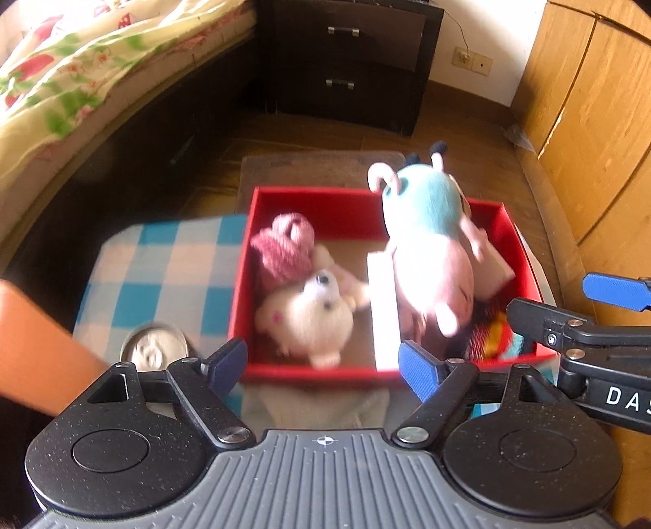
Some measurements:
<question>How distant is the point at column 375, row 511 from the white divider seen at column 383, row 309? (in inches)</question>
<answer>~7.7 in</answer>
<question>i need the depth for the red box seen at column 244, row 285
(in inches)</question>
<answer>~9.4 in</answer>
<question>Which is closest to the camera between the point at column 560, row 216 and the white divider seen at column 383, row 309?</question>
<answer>the white divider seen at column 383, row 309</answer>
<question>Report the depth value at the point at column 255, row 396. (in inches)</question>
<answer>~9.1 in</answer>
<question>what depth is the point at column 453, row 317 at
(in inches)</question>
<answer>~8.5 in</answer>
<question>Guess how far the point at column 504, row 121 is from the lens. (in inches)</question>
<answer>~41.4 in</answer>
